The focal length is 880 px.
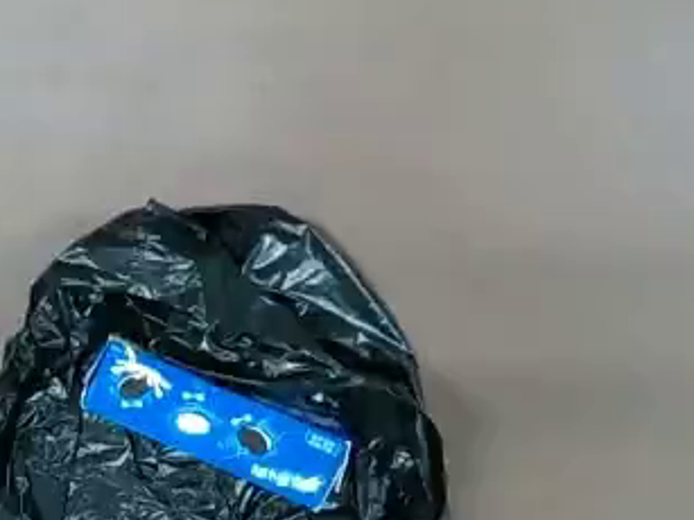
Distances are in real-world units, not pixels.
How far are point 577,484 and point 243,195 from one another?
327 mm

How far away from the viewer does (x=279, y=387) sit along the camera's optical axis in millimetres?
574

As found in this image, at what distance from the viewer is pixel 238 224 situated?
1.903 ft

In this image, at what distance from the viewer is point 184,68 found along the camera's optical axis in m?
0.599

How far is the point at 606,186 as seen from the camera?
627 millimetres

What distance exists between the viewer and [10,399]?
0.598 meters

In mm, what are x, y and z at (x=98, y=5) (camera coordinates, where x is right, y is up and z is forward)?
(-167, 170, 591)

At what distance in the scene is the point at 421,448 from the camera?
22.87 inches

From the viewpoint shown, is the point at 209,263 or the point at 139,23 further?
the point at 139,23

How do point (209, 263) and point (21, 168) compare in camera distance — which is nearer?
point (209, 263)

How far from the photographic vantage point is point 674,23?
61.4cm

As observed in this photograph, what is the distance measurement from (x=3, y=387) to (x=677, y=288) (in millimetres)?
481

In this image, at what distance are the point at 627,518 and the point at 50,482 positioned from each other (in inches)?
17.05

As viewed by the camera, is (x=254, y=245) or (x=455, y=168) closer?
(x=254, y=245)

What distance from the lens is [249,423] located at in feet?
1.873

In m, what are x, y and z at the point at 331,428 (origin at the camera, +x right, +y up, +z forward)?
(-0.011, -0.113, 0.580)

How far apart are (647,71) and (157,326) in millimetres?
372

